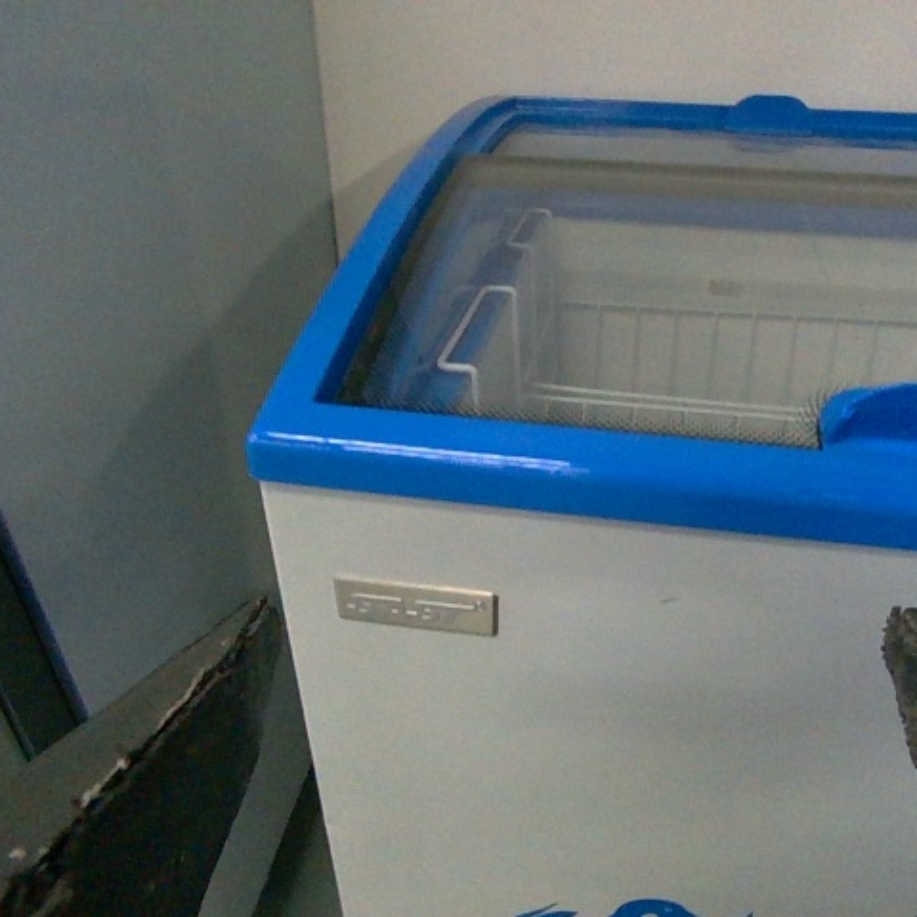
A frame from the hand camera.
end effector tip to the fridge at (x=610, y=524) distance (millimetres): 186
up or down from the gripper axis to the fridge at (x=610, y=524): down
